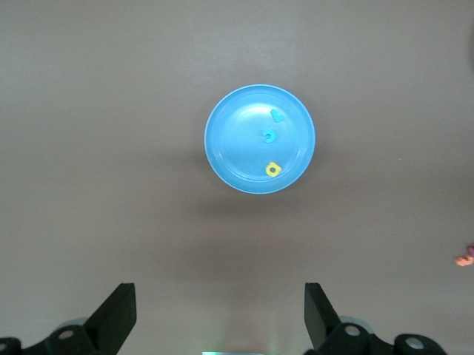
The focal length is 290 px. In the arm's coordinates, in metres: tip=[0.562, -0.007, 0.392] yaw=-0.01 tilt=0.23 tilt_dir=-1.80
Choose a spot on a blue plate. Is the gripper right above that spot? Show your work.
Blue plate: at (237, 152)
Where the gripper would land: (244, 149)
Offset right in the picture ≈ -0.012 m
Offset up in the picture ≈ -0.005 m
Picture right, in the arm's axes = (cos(yaw), sin(yaw)) = (cos(-0.01), sin(-0.01)) = (1.000, -0.010)
Picture up, in the arm's axes = (-sin(yaw), cos(yaw)) = (0.010, 1.000)
Move = offset right × picture right + offset up × picture up = -0.012 × (1.000, -0.010) + (-0.005) × (0.010, 1.000) = (-0.012, -0.005) m
New position = tip + move = (0.562, -0.007) + (-0.012, -0.005) = (0.550, -0.012) m
Length of the move = √((-0.012)² + (-0.005)²) = 0.013 m
Lined up (within 0.02 m)? 0.013 < 0.02, so yes
